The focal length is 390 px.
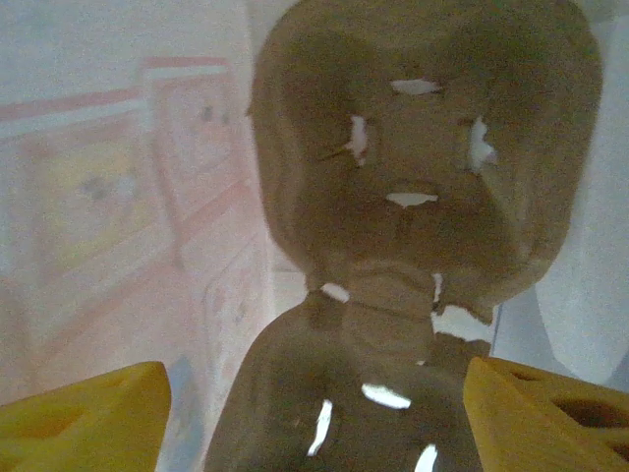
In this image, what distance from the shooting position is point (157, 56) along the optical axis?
0.576ft

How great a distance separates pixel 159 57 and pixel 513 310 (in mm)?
211

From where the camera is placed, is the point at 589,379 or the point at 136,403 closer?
the point at 136,403

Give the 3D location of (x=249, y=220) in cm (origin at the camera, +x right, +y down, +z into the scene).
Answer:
(-3.2, -0.9, 20.2)

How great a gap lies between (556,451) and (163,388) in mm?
80

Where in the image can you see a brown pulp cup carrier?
(423, 177)

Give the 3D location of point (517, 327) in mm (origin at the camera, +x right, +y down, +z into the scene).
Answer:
(108, 47, 199)

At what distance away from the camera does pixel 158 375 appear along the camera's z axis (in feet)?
0.294

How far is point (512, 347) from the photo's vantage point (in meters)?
0.204

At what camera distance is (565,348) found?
199mm

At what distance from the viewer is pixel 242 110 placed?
0.587ft

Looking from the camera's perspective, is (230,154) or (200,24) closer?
(200,24)

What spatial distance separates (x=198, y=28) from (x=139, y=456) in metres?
0.164

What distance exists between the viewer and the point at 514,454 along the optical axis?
0.238 feet

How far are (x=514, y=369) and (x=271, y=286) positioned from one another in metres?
0.149

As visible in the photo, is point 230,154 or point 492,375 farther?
point 230,154

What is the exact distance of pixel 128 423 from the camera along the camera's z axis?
0.076 m

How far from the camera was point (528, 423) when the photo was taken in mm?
68
